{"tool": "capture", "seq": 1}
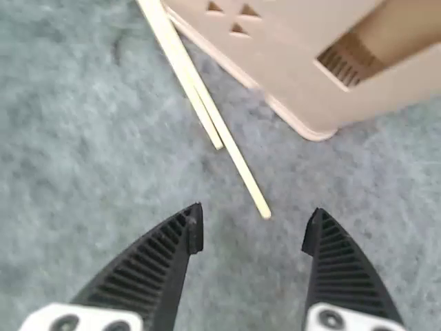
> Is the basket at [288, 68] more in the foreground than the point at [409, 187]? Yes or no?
yes
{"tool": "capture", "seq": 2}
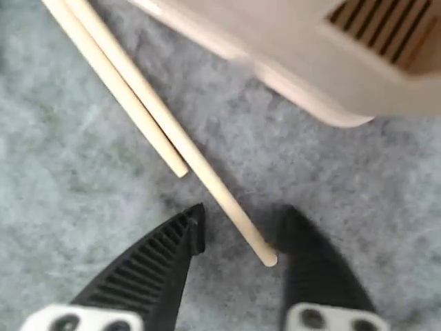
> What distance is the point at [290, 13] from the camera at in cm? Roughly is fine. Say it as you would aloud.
six centimetres
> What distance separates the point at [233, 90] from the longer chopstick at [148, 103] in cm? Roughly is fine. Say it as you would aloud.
three centimetres
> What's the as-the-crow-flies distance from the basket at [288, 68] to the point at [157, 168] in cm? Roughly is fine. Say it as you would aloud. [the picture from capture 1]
nine centimetres
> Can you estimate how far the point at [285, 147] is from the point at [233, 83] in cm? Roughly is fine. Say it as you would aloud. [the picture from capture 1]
five centimetres
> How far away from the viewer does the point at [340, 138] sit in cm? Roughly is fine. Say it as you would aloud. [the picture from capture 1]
twenty-one centimetres
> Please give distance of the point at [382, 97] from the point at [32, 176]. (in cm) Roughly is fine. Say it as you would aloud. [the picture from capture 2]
eleven centimetres
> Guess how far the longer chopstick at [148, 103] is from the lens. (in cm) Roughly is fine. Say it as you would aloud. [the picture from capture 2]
eleven centimetres
